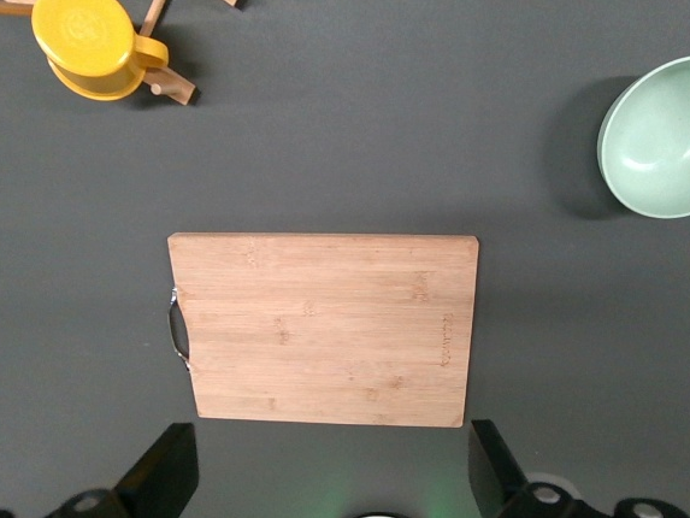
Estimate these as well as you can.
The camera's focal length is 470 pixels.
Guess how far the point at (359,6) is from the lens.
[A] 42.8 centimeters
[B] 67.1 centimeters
A
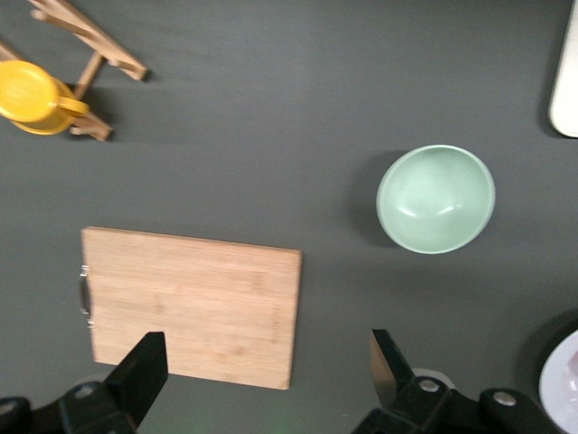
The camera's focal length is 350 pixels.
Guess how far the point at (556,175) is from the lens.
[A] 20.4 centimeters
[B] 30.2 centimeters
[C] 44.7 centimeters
C
